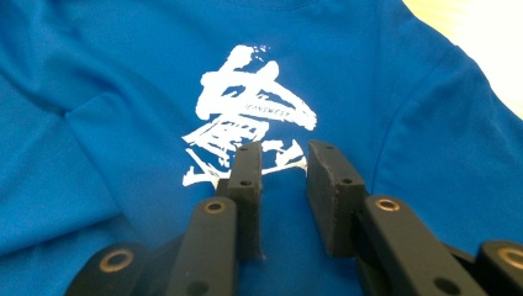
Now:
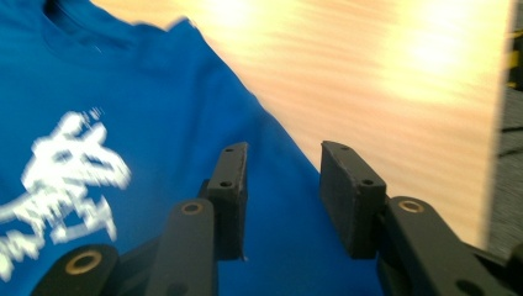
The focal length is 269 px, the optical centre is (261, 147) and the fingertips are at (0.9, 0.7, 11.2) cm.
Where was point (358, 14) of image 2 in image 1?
out of view
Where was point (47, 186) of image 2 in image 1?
[226, 122]
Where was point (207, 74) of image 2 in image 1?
[390, 22]
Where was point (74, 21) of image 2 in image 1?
out of view
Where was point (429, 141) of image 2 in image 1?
out of view
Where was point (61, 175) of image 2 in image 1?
[239, 112]
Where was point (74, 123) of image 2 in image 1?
[246, 57]
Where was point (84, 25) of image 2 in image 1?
out of view
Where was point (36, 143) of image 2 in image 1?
[205, 77]
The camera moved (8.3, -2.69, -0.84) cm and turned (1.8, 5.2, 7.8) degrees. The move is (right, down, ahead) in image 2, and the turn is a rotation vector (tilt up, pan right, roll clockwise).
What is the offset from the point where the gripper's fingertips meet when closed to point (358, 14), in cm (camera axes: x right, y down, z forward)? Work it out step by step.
Same point in image 1: out of view, so can't triangulate
Depth by eye ≈ 19.4 cm
Right of the camera ≈ 7.1 cm
Down from the camera ≈ -9.7 cm
Offset = (right, down, depth) - fingertips = (7.1, -9.7, 19.4) - (0.9, 0.7, 11.2) = (6.2, -10.4, 8.2) cm
If I closed now, would that point be between the fingertips? no
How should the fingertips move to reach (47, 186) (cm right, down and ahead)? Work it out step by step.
Same point in image 1: (226, 122)
Lens distortion: small
Corrected for the turn = (226, 122) rotated by (-1.8, -5.2, -7.8) degrees = (198, 137)
Shift in x = 198 - 47 = 151 px
Pixels from centre = 198 - 261 = -63 px
Depth = (focal length · move right - pixels from centre · move ahead) / shift = (269 · 8.3 - (-63) · (-0.84)) / 151 = (2232.7 - 52.92) / 151 = 2179.78 / 151 = 14.4 cm
Right of the camera = (x - centre x) · depth / focal length = (47 - 261) · 14.4 / 269 = -11.5 cm
Down from the camera = (y - centre y) · depth / focal length = (186 - 147) · 14.4 / 269 = 2.1 cm
Offset = (right, down, depth) - fingertips = (-11.5, 2.1, 14.4) - (0.9, 0.7, 11.2) = (-12.4, 1.4, 3.2) cm
If I closed now, would that point be between the fingertips? no
